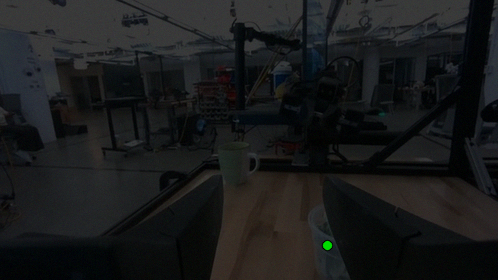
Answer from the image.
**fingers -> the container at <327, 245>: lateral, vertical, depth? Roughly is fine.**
right: 8 centimetres; down: 17 centimetres; forward: 15 centimetres

